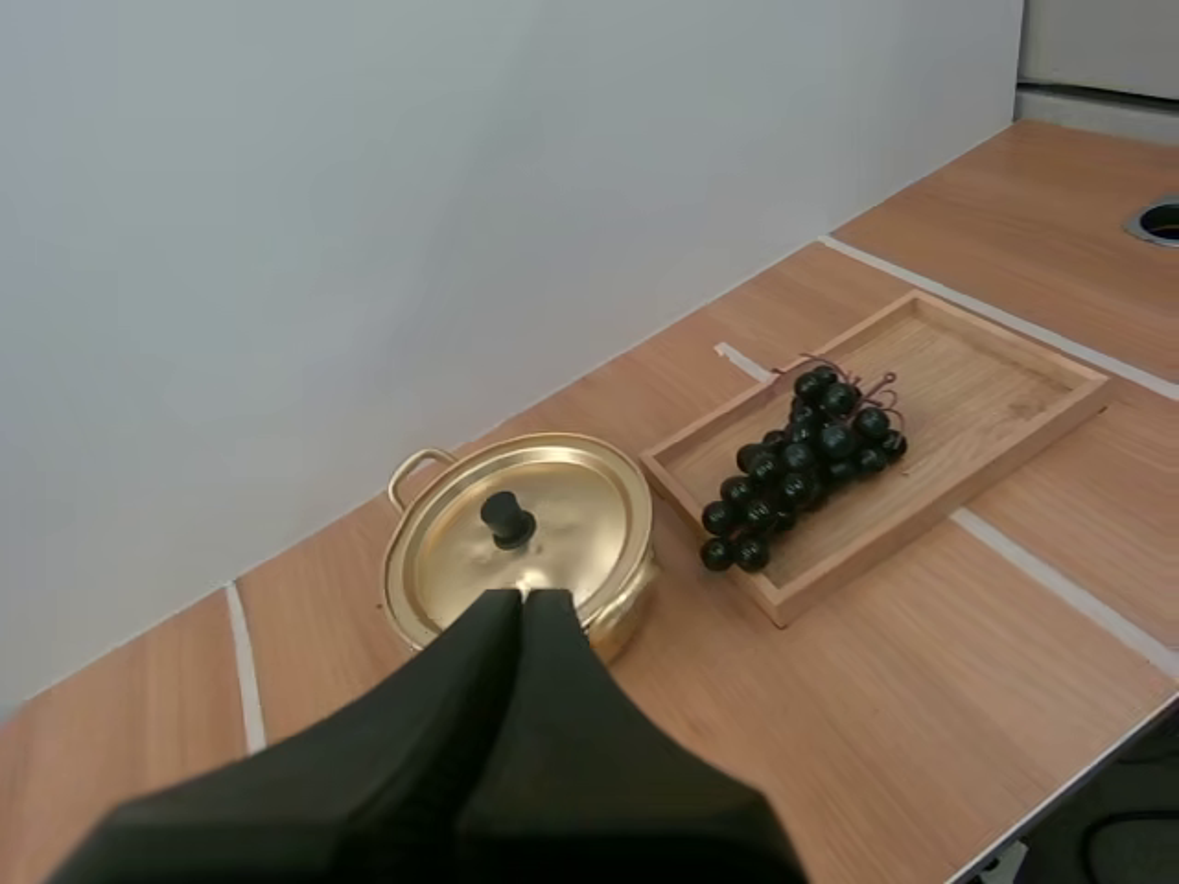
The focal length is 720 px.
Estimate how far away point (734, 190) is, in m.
0.621
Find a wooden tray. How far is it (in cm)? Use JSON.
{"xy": [988, 396], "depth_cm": 48.4}
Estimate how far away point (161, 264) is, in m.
0.448
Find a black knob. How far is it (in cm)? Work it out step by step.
Position in the image: (509, 523)
Endpoints: (494, 494), (522, 543)
Span in the image = sqrt((522 - 494)^2 + (543 - 494)^2) = 56 px
True span ≈ 3.3 cm
Distance from the camera = focal length * true span / span in the image = 720 * 3.3 / 56 = 42.4 cm
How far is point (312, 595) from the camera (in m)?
0.552
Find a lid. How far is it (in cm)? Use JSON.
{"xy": [546, 511], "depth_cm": 43.6}
